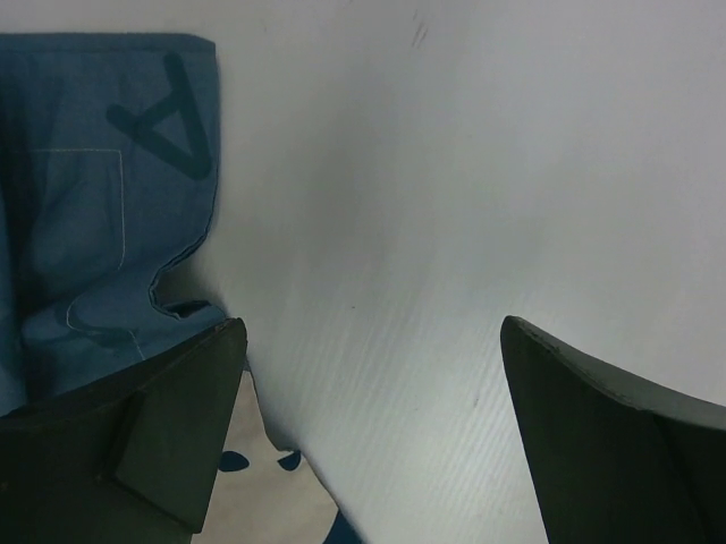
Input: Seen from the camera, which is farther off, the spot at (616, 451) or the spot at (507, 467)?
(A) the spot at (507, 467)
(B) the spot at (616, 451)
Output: (A)
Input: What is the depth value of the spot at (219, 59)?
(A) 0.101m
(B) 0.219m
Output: (B)
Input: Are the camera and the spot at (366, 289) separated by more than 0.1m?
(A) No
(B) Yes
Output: (B)
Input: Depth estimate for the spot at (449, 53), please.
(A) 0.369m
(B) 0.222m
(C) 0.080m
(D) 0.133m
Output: (B)
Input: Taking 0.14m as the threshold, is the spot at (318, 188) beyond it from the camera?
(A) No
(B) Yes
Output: (B)
